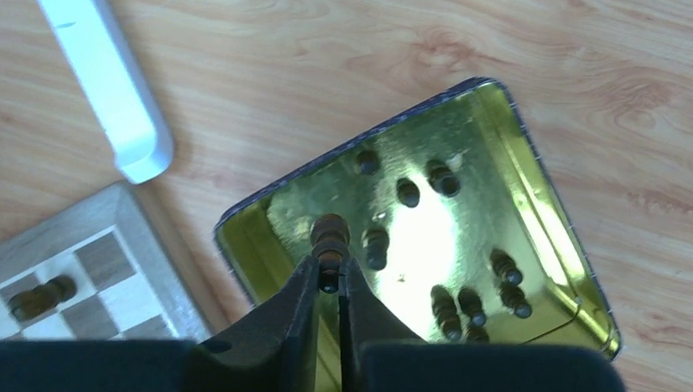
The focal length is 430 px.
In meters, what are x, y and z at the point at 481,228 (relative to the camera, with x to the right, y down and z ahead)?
(0.085, 0.020, 0.272)

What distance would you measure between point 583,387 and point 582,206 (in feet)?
0.892

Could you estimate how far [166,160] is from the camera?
0.260 metres

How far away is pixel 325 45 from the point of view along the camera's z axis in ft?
0.866

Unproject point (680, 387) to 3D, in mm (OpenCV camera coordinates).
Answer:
(226, 129, 283)

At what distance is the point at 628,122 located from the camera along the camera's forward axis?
0.260 metres

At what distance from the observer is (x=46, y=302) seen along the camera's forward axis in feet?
0.821

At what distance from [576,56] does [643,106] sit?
51 millimetres

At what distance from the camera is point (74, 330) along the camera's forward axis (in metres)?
0.276

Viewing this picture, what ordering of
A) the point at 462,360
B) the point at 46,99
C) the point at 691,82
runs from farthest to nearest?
the point at 46,99 → the point at 691,82 → the point at 462,360

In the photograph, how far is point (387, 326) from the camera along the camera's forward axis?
85mm

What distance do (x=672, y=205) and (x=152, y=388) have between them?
1.050ft

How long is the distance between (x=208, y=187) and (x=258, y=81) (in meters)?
0.076

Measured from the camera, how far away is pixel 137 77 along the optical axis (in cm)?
26.3

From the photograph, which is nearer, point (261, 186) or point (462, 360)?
point (462, 360)

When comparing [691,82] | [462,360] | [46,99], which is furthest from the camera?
[46,99]

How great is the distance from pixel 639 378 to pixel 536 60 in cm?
22.2

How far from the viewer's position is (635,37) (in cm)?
25.2

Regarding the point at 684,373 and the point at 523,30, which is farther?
the point at 684,373

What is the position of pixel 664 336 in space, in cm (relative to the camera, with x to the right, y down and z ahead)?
(21.1, 9.3, 27.9)

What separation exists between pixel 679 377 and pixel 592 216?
13.0 cm

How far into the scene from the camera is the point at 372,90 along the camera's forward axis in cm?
26.6

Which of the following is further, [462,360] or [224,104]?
[224,104]
